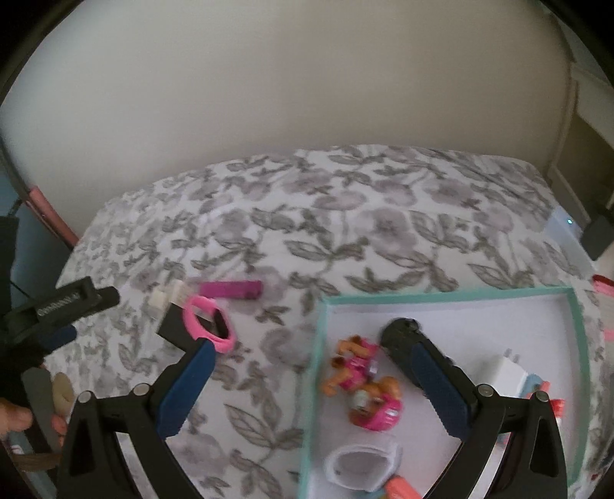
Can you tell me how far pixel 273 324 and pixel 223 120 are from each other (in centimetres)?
43.7

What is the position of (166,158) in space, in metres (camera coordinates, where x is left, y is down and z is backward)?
(0.382, -0.295, -0.487)

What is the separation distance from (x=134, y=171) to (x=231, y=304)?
0.622 meters

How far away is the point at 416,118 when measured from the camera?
34.1 centimetres

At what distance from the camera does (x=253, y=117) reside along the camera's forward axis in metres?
0.396

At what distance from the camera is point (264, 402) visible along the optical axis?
19.3 cm

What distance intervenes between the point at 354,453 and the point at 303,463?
45 mm

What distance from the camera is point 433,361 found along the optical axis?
0.265ft

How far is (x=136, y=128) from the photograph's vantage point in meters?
0.410

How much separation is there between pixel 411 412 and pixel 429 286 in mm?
125

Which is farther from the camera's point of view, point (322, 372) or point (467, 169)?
point (467, 169)

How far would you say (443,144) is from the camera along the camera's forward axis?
0.366 meters

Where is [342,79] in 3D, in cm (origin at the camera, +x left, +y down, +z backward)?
(-5.6, -33.7, -31.5)

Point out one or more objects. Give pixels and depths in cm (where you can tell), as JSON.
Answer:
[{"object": "floral bedspread", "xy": [345, 230], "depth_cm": 27.6}, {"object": "white charger", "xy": [506, 370]}]

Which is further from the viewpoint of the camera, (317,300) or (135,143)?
(135,143)

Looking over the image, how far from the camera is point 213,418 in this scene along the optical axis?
18.9 centimetres

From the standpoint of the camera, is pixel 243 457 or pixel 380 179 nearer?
pixel 243 457

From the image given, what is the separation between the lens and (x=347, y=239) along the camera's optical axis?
0.270 meters
